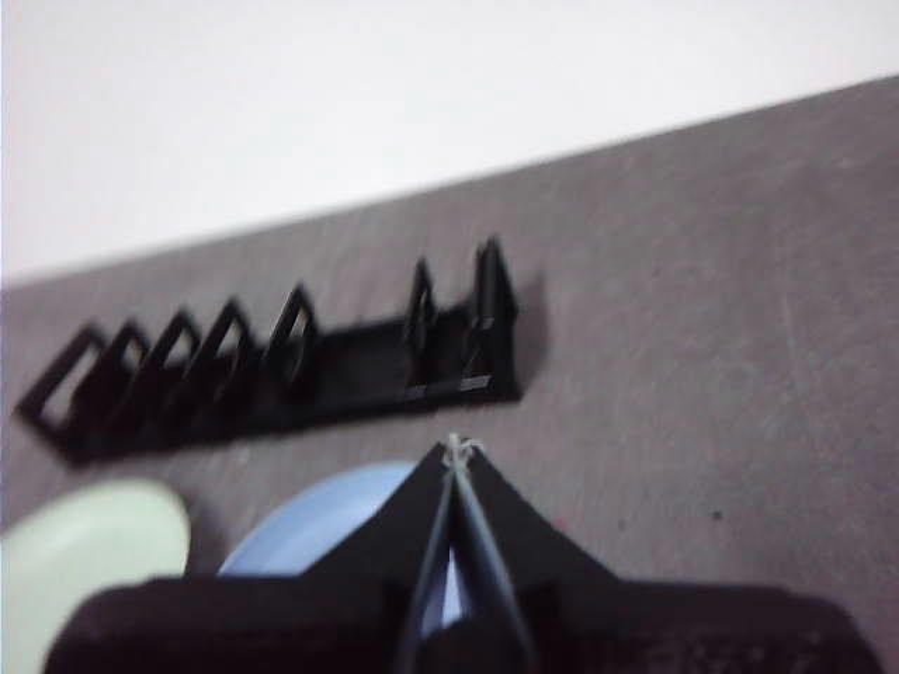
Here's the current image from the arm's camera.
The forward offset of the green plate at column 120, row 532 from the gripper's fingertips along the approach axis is twenty-eight centimetres.
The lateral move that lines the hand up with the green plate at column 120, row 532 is twenty-five centimetres to the left.
